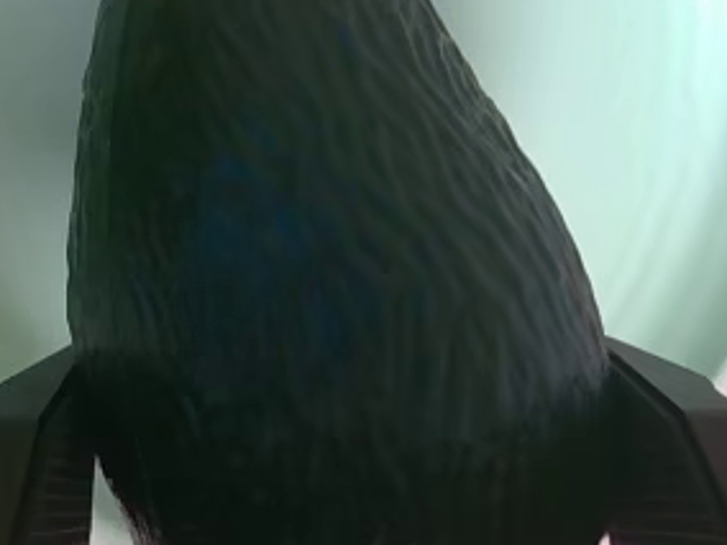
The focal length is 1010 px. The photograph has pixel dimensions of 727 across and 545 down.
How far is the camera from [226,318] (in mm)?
86

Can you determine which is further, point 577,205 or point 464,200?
point 577,205

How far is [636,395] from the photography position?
10.5 centimetres

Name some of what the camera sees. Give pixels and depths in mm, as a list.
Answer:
- dark green avocado (328, 395): 85 mm

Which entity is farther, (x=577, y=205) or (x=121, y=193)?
(x=577, y=205)

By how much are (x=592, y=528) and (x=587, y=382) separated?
0.61 inches

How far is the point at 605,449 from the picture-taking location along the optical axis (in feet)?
0.340

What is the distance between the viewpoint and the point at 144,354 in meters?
0.090

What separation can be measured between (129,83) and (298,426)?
0.113 feet

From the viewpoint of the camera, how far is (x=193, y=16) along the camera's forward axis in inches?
3.50

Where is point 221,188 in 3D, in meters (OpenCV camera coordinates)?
(-0.012, -0.007, 0.086)

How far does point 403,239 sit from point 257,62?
0.78 inches

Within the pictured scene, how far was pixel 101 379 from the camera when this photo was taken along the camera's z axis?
96mm

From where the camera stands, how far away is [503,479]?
9.0cm

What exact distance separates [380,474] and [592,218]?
14.0cm

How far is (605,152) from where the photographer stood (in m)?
0.214

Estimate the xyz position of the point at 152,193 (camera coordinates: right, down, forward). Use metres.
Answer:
(-0.019, -0.007, 0.088)
